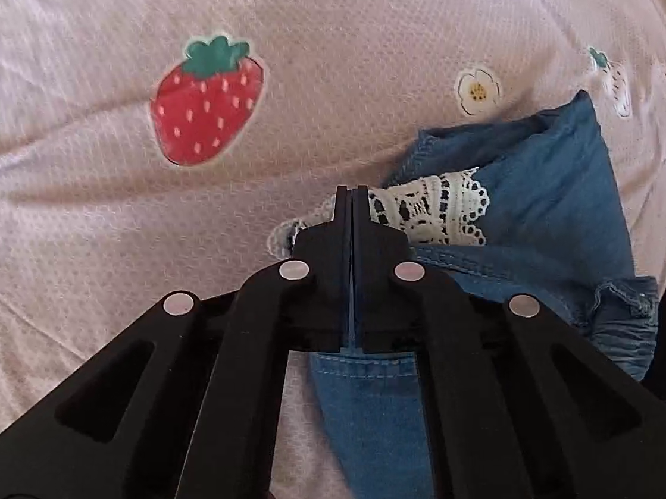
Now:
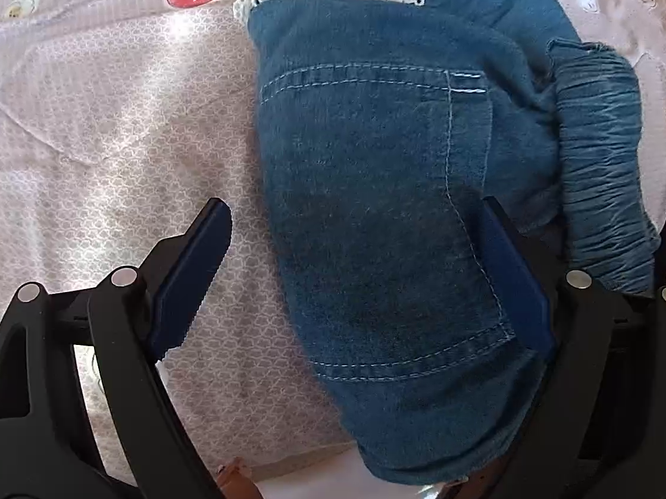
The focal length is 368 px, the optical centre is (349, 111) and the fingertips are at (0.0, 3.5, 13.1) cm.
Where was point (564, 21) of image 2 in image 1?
[616, 209]
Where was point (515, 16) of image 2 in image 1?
[570, 201]
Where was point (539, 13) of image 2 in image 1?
[594, 199]
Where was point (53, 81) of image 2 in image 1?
[49, 270]
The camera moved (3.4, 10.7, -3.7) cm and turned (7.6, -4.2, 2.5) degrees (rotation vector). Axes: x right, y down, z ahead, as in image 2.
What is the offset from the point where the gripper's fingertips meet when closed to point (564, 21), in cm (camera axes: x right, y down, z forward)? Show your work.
Same point in image 1: (616, 209)
Lens distortion: too large to triangulate
Depth by eye ≈ 17.7 cm
Right of the camera ≈ 12.1 cm
Down from the camera ≈ -5.1 cm
Offset = (right, down, depth) - fingertips = (12.1, -5.1, 17.7) - (0.0, 3.5, 13.1) = (12.1, -8.6, 4.6) cm
Between the fingers? no
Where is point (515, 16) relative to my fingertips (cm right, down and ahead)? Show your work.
Same point in image 1: (570, 201)
Lens distortion: too large to triangulate
Depth by eye ≈ 17.4 cm
Right of the camera ≈ 8.7 cm
Down from the camera ≈ -5.0 cm
Offset = (right, down, depth) - fingertips = (8.7, -5.0, 17.4) - (0.0, 3.5, 13.1) = (8.7, -8.5, 4.3) cm
Between the fingers? no
